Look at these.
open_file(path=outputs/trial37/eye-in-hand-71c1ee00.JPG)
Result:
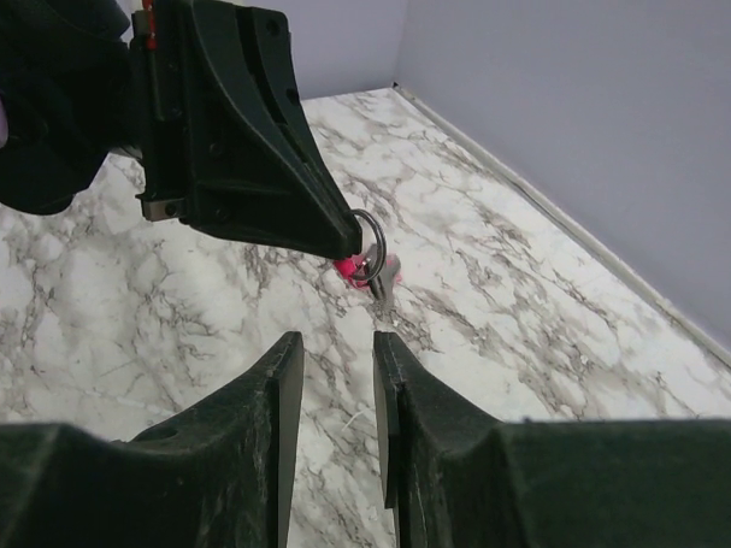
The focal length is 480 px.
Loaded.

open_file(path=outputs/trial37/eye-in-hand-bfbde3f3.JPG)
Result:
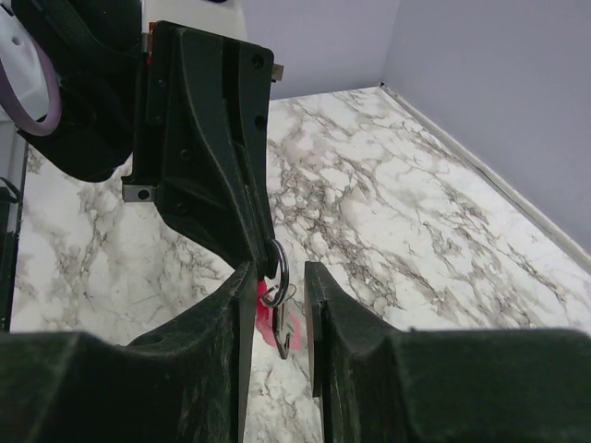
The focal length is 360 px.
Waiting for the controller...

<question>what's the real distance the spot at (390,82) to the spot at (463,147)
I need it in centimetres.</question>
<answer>27.3 cm.</answer>
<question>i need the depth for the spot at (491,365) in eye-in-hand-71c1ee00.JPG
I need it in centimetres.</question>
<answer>48.1 cm.</answer>
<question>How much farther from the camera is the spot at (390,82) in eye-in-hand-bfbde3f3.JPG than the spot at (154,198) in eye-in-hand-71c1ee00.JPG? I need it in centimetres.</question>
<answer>65.1 cm.</answer>
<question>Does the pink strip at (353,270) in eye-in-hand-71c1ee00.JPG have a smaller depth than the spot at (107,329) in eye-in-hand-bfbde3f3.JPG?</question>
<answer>Yes.</answer>
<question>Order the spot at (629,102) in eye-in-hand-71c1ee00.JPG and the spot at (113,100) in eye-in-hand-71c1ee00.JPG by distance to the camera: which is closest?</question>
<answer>The spot at (113,100) in eye-in-hand-71c1ee00.JPG.</answer>
